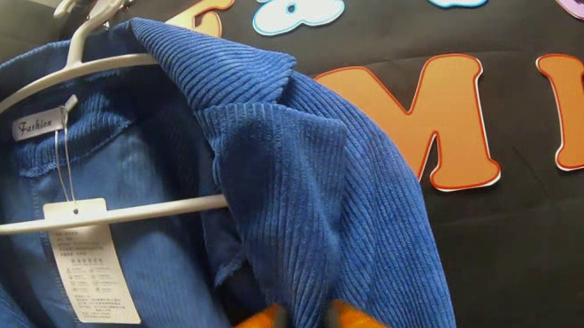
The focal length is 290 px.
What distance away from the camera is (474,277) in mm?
471

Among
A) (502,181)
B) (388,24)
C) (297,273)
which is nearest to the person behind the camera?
(297,273)

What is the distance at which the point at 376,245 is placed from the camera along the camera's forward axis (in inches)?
5.21

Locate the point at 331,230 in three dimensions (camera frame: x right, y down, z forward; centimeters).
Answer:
(1.8, 3.4, 12.3)

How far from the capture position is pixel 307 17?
0.622 meters

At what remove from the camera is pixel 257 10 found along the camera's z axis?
0.666 m

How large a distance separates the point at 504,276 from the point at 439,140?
0.374m

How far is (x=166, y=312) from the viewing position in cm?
14.4

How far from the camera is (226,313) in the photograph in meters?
0.164

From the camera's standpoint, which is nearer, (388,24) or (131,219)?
(131,219)

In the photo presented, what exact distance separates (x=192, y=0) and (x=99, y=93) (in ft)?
2.680

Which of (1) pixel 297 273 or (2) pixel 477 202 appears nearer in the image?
(1) pixel 297 273

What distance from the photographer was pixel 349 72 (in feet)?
1.900

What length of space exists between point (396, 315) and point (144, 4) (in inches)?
45.09

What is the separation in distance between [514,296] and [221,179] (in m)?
0.694

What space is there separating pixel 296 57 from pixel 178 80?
1.815ft

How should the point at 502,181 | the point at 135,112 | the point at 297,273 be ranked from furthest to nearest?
the point at 502,181 → the point at 135,112 → the point at 297,273

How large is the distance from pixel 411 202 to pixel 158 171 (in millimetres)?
143

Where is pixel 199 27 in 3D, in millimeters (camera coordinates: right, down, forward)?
(-267, -449, 703)

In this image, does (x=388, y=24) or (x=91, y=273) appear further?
(x=388, y=24)

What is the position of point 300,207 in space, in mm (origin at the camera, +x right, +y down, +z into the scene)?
(4, 21, 118)

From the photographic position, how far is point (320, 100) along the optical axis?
0.151m

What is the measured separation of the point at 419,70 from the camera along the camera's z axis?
1.738 ft
